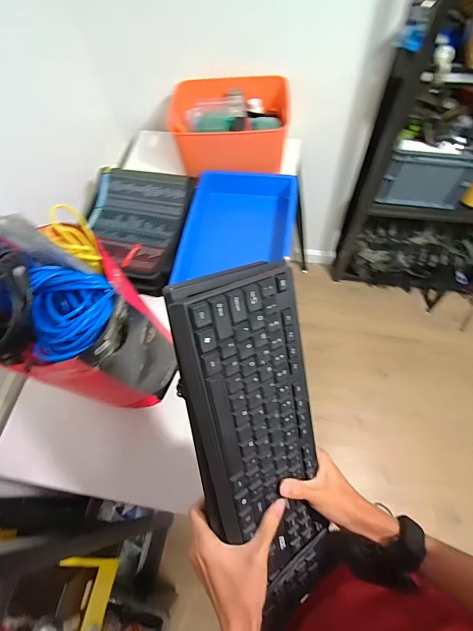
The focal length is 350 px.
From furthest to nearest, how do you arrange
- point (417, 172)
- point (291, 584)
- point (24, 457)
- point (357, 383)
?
point (357, 383) > point (417, 172) > point (24, 457) > point (291, 584)

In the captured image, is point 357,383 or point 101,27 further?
point 357,383

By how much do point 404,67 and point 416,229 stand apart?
0.685 metres

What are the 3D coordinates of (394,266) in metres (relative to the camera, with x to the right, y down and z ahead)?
(0.719, -0.225, 1.569)

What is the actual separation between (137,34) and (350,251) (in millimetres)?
1146

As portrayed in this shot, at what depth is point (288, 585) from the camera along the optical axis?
42.5cm

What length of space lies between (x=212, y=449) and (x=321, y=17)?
47.40 inches

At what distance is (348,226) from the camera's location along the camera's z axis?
1507mm

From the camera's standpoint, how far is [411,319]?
1697 mm

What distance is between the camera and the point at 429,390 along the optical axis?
1572 millimetres

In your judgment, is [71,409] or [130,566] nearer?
[71,409]

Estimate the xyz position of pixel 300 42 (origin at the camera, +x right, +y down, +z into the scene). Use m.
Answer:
(0.194, -0.835, 1.056)

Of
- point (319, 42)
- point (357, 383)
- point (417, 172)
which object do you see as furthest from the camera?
point (357, 383)

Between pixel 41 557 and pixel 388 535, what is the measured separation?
95.6cm

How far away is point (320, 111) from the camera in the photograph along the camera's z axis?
116.3cm

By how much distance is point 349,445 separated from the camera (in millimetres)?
1447

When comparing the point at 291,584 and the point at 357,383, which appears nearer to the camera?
the point at 291,584

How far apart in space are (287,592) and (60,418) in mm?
637

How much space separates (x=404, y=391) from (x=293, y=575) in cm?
131.8

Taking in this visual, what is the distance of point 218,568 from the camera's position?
36.8cm

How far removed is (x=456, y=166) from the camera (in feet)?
3.638

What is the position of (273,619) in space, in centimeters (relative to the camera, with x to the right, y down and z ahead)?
(4.3, 35.3, 40.1)

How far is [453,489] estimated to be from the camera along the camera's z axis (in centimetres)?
143.4
